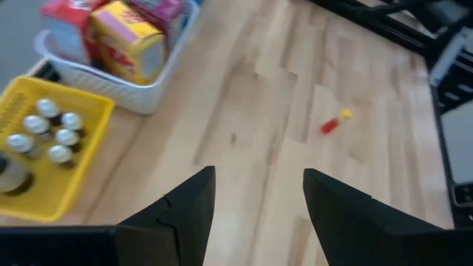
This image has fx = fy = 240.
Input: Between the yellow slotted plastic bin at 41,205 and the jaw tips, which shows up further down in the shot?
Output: The yellow slotted plastic bin at 41,205 is further down in the shot.
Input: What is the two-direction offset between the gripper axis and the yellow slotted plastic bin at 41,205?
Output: To center the yellow slotted plastic bin at 41,205 on the tool axis, the gripper moves 241 millimeters left and 117 millimeters down.
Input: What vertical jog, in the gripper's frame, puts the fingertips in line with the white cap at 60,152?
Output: The up/down move of the end effector in its own frame that lines it up with the white cap at 60,152 is 58 millimeters down.
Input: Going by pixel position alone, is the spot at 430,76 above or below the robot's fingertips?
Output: The spot at 430,76 appears above the robot's fingertips in the photo.
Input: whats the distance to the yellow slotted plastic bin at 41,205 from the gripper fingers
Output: About 300 millimeters from the yellow slotted plastic bin at 41,205.
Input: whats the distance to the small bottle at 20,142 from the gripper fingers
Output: About 305 millimeters from the small bottle at 20,142.
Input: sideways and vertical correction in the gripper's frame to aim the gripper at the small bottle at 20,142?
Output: In the end effector's frame, pointing the fingers straight at the small bottle at 20,142 calls for a shift of 260 millimeters left and 45 millimeters down.
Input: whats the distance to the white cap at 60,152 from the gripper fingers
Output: About 274 millimeters from the white cap at 60,152.
